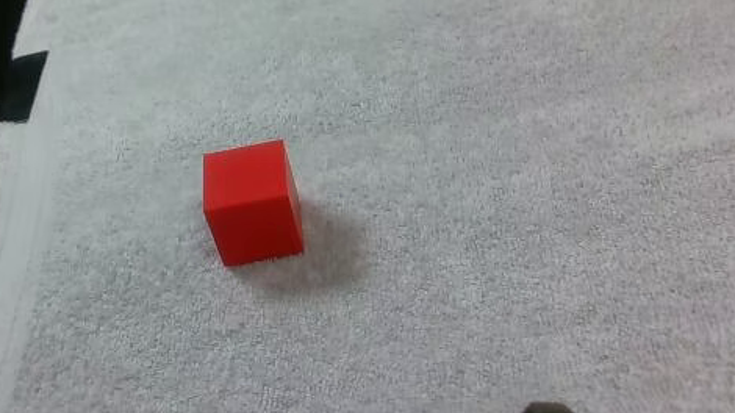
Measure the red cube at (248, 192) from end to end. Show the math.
True size ≈ 5.3 cm
Endpoints: (239, 147), (261, 259)
Apparent size = √((261 - 239)² + (259 - 147)²) = 114 px
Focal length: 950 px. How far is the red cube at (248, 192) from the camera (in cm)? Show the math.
Depth = focal length × true size / apparent size = 950 × 5.3 / 114 = 44.2 cm
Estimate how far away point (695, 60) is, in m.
0.488
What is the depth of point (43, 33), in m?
0.633
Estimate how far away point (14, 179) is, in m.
0.525
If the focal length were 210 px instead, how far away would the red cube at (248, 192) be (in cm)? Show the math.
Depth = focal length × true size / apparent size = 210 × 5.3 / 114 = 9.8 cm
